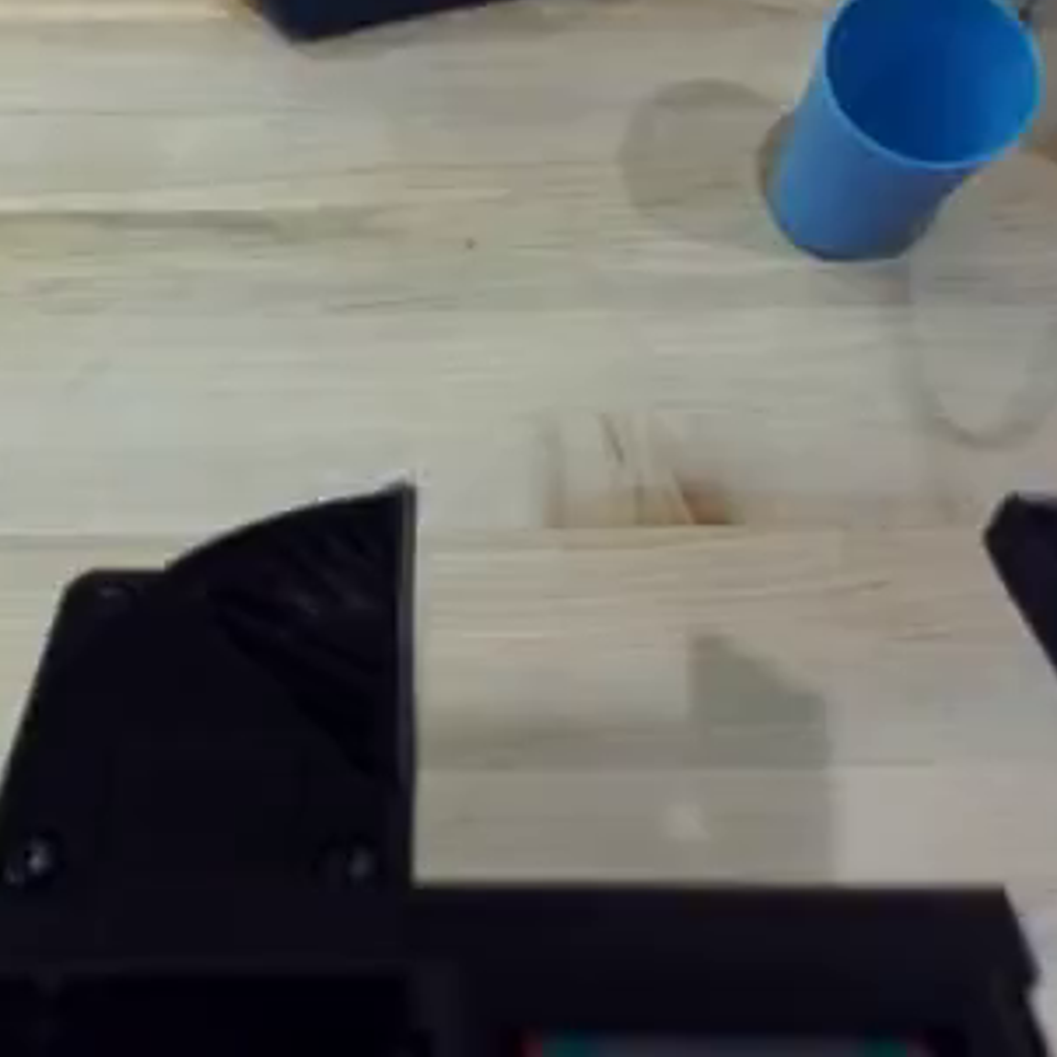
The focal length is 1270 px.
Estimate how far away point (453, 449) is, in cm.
50.8
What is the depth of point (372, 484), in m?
0.503
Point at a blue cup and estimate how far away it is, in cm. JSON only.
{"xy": [915, 110], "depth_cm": 50.1}
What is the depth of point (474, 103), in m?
0.551
